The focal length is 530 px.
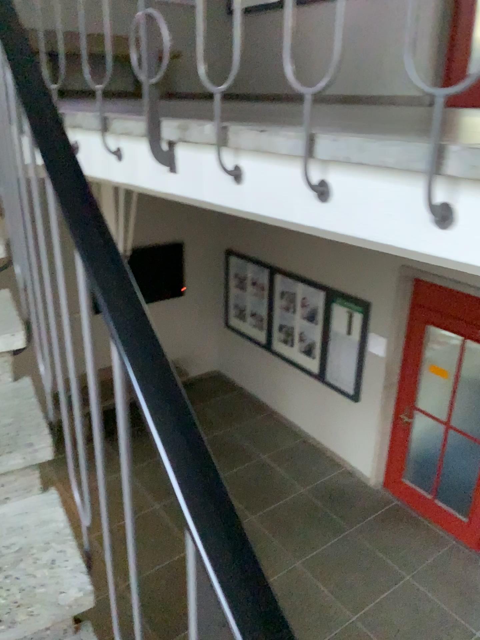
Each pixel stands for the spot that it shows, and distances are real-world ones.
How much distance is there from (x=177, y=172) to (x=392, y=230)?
29.6 inches

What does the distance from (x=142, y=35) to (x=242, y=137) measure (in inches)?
18.3

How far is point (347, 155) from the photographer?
1.05 metres

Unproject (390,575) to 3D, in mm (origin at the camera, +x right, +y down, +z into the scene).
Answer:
(1342, 2330, 4746)

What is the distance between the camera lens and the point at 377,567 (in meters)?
4.84

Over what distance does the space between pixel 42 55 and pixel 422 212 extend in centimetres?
151

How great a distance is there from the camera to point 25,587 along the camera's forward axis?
3.52 ft

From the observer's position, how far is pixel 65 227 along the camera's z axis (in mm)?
840

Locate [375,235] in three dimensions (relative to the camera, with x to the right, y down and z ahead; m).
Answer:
(0.28, -0.16, 1.11)

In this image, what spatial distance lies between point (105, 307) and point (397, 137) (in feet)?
2.30

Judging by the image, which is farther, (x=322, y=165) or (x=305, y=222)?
(x=305, y=222)

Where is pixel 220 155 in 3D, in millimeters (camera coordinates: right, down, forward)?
(-50, -413, 1396)

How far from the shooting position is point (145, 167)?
1.71m

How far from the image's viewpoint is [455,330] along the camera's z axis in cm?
465

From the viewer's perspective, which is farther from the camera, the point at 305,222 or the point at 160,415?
the point at 305,222

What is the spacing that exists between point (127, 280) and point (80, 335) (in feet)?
0.84

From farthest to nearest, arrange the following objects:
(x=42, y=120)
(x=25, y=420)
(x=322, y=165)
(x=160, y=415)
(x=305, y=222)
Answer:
(x=25, y=420) → (x=305, y=222) → (x=322, y=165) → (x=42, y=120) → (x=160, y=415)

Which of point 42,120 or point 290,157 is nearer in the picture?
point 42,120

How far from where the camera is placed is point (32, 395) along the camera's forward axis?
1.40 meters

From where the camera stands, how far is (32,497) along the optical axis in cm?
127

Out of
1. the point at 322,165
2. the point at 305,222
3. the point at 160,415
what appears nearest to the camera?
the point at 160,415

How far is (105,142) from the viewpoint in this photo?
1808 millimetres

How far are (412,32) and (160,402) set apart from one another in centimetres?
451
